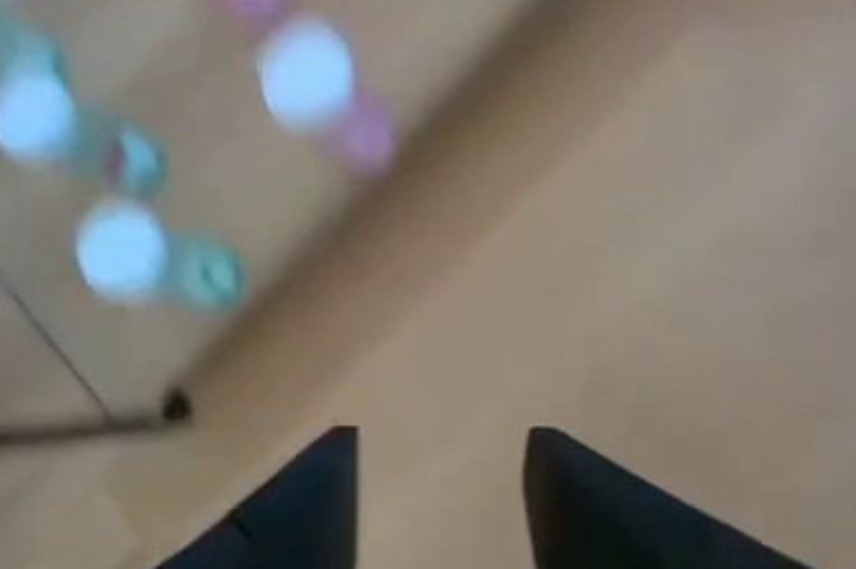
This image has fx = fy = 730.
Which way and how far, horizontally and vertically, to line the fingers up with the white cap at x=122, y=229? No need to be exact. Don't use digits.
Eighty-six millimetres left, fourteen millimetres up.
How much approach distance remains between the fingertips and the white cap at x=122, y=229? No need to be exact. Don't use digits.
One hundred twenty millimetres.
